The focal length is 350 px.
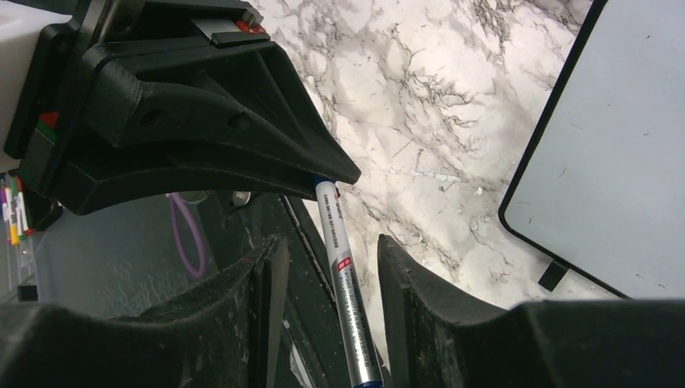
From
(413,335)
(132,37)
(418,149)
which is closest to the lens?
(413,335)

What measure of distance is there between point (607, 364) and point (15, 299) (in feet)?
2.74

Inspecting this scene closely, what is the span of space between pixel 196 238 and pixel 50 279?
1.144ft

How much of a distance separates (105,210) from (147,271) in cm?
15.9

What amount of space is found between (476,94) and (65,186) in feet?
1.21

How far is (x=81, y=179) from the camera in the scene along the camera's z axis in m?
0.11

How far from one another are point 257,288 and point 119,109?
6.0cm

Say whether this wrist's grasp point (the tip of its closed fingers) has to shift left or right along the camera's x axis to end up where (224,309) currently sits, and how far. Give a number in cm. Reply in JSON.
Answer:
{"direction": "left", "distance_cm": 1.9}

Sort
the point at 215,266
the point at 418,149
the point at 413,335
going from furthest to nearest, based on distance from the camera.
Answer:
the point at 215,266
the point at 418,149
the point at 413,335

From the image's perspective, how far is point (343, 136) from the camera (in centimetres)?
43.5

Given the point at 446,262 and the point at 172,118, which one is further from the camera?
the point at 446,262

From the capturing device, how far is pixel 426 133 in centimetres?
39.2

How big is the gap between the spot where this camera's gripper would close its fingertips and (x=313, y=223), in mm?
280

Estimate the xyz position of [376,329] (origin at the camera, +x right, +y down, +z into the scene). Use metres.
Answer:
(0.034, 0.140, 0.368)

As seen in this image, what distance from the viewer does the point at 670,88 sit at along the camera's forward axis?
0.18 m

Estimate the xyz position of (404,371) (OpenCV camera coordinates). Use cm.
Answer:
(1.4, 4.1, 8.1)

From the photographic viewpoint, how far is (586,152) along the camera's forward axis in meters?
0.23

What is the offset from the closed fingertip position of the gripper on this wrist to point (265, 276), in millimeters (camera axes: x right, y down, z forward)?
(-17, 4, -51)

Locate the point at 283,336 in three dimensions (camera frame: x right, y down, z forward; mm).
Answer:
(-70, 162, 404)

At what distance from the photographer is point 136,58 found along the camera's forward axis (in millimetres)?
95

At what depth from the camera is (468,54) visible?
0.39 m

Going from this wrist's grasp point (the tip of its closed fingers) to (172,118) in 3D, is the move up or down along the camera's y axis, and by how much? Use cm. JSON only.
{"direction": "up", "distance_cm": 4.2}

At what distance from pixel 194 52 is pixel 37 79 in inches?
1.69

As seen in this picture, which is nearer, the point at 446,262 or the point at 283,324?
the point at 446,262

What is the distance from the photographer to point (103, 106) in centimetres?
9.3

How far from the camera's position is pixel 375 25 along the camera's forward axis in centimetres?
45.2
